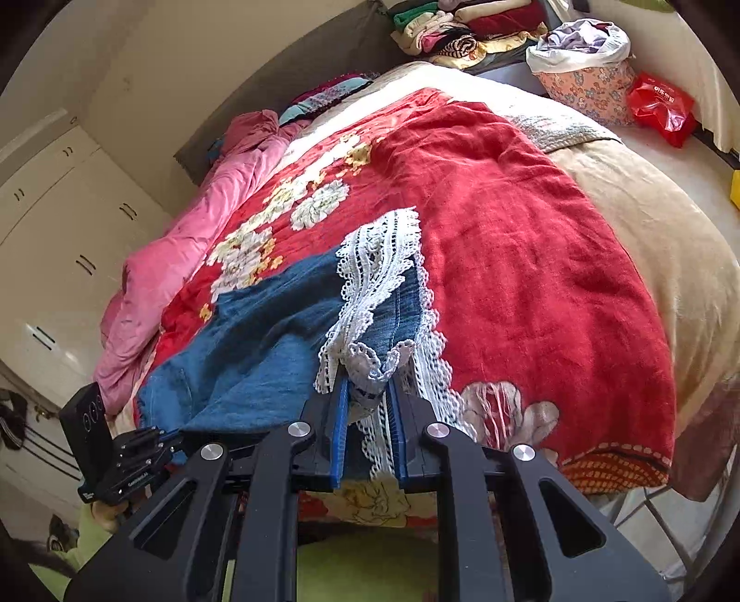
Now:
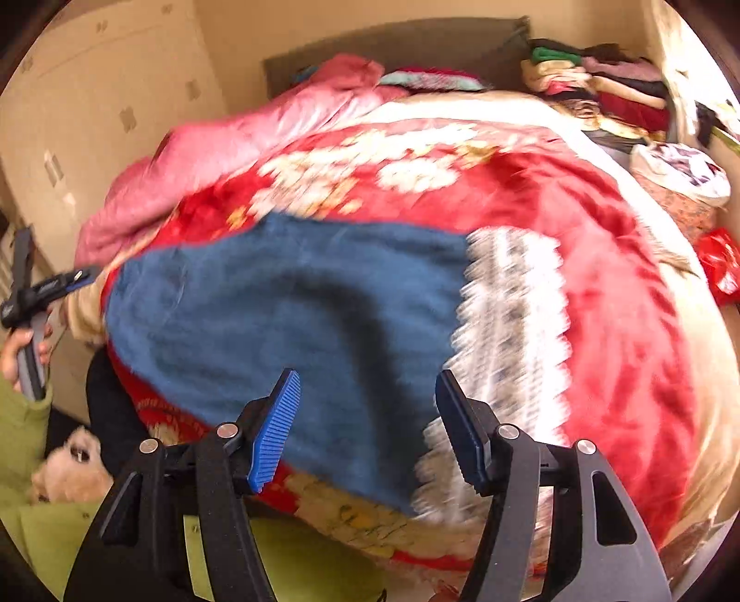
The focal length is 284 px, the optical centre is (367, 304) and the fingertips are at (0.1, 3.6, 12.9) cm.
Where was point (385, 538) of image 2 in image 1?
[388, 508]
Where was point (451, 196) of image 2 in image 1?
[344, 210]
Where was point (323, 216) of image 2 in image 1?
[258, 281]
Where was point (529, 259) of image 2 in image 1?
[387, 239]
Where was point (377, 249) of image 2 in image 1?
[298, 286]
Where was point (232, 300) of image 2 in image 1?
[224, 378]
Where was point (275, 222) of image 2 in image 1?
[224, 304]
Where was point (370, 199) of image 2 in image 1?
[288, 247]
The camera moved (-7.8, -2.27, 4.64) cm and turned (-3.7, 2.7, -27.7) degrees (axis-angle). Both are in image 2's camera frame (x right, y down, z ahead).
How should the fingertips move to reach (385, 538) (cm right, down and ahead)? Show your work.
In image 1: (388, 508)
Lens distortion: too large to triangulate
Depth by eye: about 14.7 cm
Right of the camera: about 1.2 cm
Down from the camera: about 16.2 cm
From the fingertips = (right, down, depth) - fingertips = (1.2, 16.2, 14.7) - (0.1, 3.6, 12.9) = (1.1, 12.6, 1.8) cm
Between the fingers? no
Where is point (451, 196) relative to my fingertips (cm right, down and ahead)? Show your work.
In image 1: (344, 210)
Lens distortion: too large to triangulate
Depth by eye: about 30.5 cm
Right of the camera: about 9.8 cm
Down from the camera: about -12.6 cm
From the fingertips = (right, down, depth) - fingertips = (9.8, -12.6, 30.5) - (0.1, 3.6, 12.9) = (9.7, -16.2, 17.6) cm
Between the fingers? no
